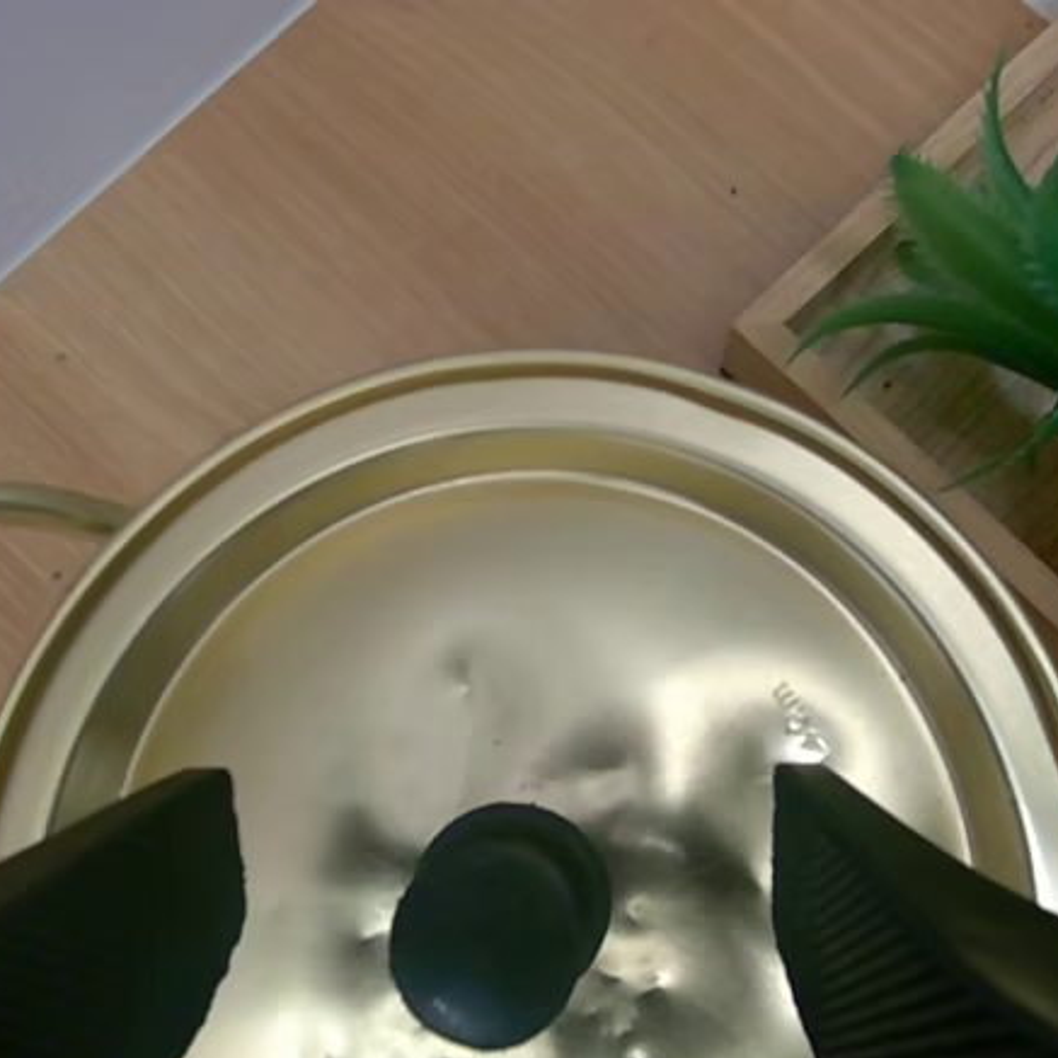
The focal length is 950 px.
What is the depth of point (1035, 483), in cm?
20.9
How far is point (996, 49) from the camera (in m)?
0.236
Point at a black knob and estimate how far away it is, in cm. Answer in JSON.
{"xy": [504, 906], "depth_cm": 11.0}
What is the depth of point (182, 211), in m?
0.241
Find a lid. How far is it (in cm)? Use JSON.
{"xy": [570, 587], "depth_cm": 14.7}
